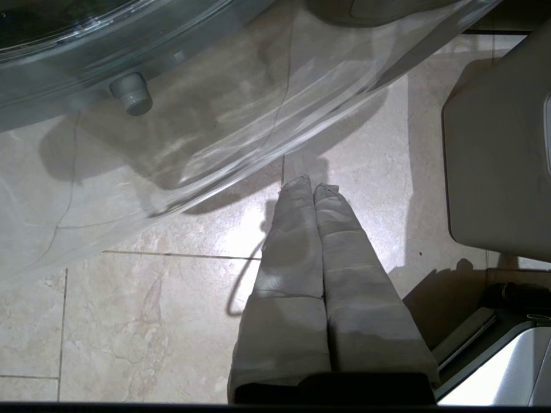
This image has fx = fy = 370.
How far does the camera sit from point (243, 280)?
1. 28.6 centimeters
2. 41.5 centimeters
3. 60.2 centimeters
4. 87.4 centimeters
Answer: 3. 60.2 centimeters
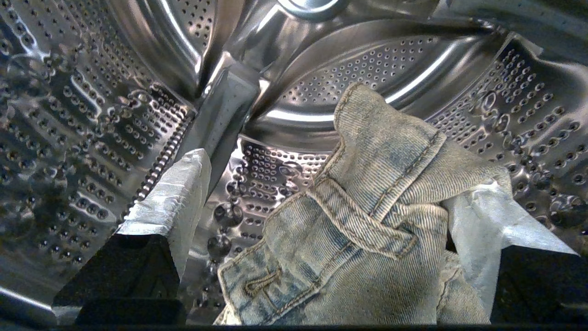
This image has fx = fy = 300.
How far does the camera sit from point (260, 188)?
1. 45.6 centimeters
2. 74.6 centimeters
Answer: 1. 45.6 centimeters
